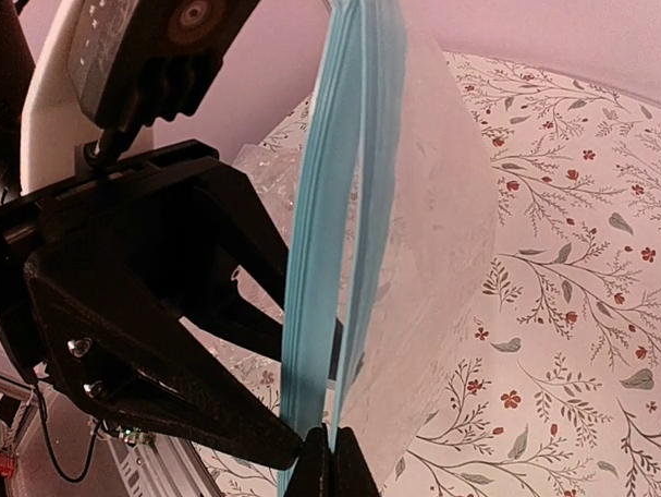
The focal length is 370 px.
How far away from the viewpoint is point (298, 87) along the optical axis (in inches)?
28.11

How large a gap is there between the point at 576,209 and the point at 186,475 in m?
0.535

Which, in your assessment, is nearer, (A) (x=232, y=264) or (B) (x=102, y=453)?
(A) (x=232, y=264)

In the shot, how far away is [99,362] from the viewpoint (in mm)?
91

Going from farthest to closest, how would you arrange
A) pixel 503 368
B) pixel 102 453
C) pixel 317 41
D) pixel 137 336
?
pixel 317 41, pixel 102 453, pixel 503 368, pixel 137 336

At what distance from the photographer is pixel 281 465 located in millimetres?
83

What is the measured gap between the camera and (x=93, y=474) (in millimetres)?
421

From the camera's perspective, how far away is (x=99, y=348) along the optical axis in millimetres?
90

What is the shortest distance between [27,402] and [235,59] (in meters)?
0.809

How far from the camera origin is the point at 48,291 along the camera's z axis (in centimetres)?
6.8

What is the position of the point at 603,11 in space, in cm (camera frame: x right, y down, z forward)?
(35.1, -30.3, 31.7)

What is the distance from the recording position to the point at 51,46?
0.064 metres

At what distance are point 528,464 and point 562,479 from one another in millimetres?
33

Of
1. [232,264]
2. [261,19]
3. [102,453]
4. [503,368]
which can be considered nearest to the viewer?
[232,264]

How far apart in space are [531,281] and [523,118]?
0.772ft

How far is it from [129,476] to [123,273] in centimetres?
49.5

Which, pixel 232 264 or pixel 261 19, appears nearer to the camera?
pixel 232 264

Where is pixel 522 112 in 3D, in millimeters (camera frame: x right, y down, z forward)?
(256, -181, 429)

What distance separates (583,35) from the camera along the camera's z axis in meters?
0.371

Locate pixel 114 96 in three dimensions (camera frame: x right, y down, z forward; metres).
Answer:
(-0.048, -0.034, 0.069)

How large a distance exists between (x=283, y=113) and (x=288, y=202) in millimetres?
285

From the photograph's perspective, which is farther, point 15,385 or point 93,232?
point 15,385

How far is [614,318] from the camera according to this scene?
265mm
